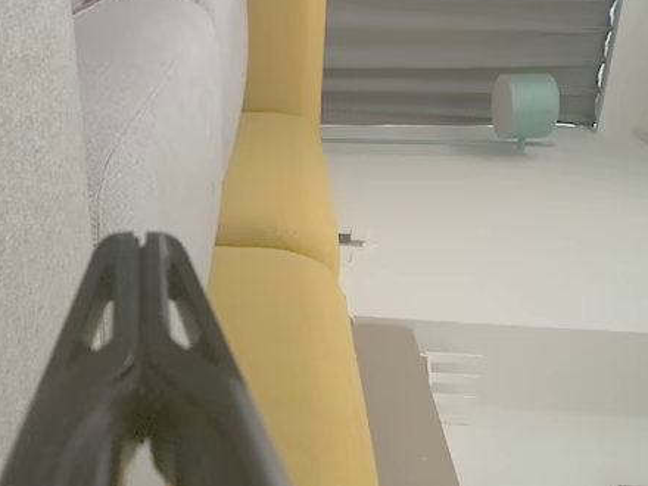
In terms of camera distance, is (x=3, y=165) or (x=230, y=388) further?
(x=3, y=165)

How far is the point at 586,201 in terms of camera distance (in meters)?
3.10

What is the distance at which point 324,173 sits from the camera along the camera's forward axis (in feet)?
7.95

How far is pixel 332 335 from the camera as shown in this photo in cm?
154.3

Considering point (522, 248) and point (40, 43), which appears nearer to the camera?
point (40, 43)

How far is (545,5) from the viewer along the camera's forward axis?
12.034ft

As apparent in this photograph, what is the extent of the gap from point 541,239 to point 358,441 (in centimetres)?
165.5

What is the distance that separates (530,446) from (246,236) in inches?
37.68

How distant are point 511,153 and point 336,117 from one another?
2.732 feet

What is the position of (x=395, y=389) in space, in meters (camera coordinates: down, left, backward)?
(0.357, -0.162, -1.891)

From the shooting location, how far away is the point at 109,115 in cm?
72.9

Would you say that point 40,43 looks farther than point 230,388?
Yes

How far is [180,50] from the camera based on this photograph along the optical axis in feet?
3.75

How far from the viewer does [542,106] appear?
3.34 m

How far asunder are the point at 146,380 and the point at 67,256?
0.29 metres

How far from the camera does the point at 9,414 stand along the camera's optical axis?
0.27 meters

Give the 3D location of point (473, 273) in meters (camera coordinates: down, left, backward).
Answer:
(0.092, -0.452, -2.483)

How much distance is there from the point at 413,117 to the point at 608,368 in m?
1.91

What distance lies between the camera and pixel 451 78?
3.79 m

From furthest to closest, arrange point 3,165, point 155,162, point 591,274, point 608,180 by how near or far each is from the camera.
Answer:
point 608,180
point 591,274
point 155,162
point 3,165

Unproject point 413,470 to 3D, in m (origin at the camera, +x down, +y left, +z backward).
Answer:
(0.477, -0.175, -1.639)

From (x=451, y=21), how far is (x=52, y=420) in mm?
3812

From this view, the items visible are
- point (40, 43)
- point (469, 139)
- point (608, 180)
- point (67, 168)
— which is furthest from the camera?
point (469, 139)
